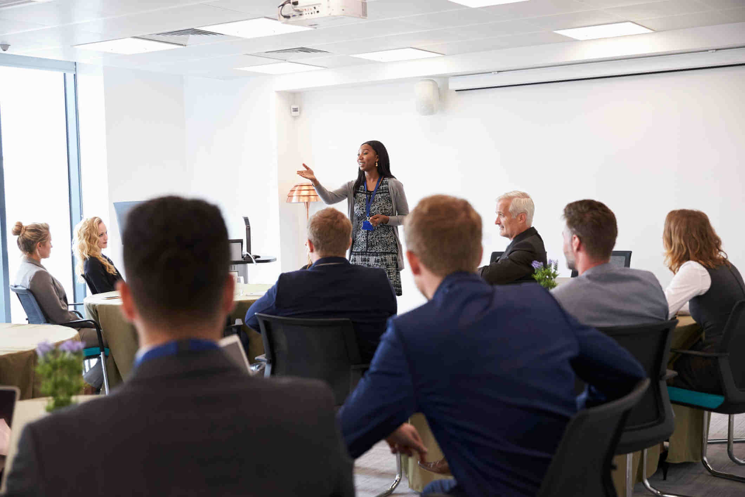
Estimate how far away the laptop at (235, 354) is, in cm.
185.7
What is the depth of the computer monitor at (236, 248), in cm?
688.7
